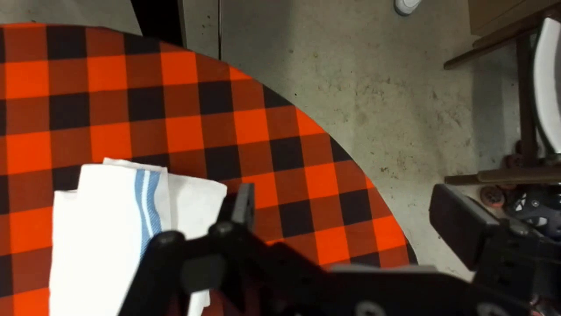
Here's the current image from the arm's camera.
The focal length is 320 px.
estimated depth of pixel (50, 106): 35.8 cm
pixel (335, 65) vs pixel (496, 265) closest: Pixel (496, 265)
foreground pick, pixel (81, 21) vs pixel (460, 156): Pixel (81, 21)
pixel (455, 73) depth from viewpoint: 141.1 cm
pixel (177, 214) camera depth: 35.7 cm
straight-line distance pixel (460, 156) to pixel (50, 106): 142.0 cm
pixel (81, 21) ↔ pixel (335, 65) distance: 91.6 cm
